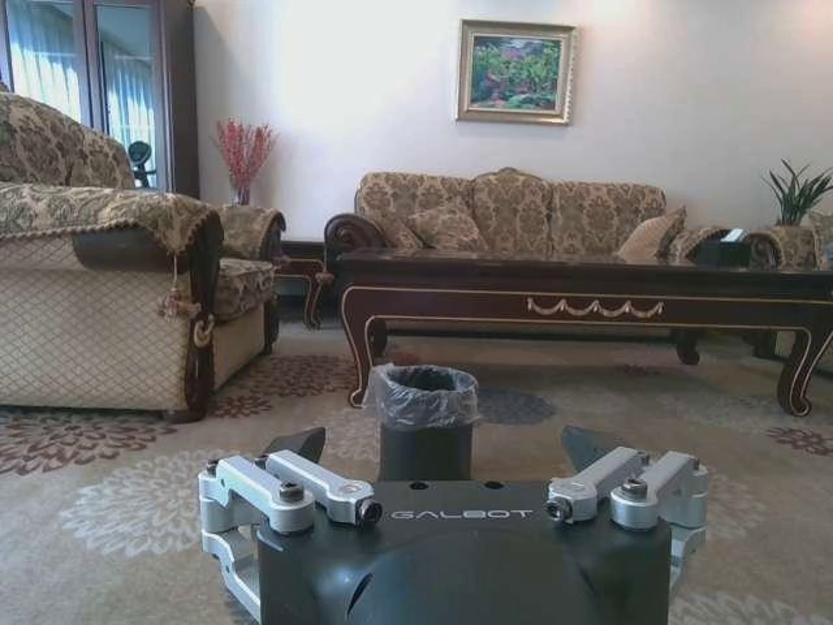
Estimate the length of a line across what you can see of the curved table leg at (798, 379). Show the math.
Actual size ≈ 30.3 cm
Opposite edges: (789, 412), (814, 329)
Size in pixels = √((814 − 789)² + (412 − 329)²) = 87 px
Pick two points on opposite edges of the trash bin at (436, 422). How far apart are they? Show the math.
Actual size ≈ 20.9 cm
Opposite edges: (380, 422), (473, 422)
Size in pixels = 473 − 380 = 93 px
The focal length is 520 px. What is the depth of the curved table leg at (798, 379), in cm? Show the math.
Depth = focal length × actual size / size in pixels = 520 × 30.3 / 87 = 181.1 cm
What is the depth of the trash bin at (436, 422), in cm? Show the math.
Depth = focal length × actual size / size in pixels = 520 × 20.9 / 93 = 116.9 cm
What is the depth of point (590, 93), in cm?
357.3
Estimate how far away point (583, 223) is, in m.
3.372
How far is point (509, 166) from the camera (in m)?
3.647
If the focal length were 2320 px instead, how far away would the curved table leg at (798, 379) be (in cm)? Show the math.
Depth = focal length × actual size / size in pixels = 2320 × 30.3 / 87 = 808.0 cm
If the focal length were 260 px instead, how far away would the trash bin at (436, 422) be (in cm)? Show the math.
Depth = focal length × actual size / size in pixels = 260 × 20.9 / 93 = 58.4 cm
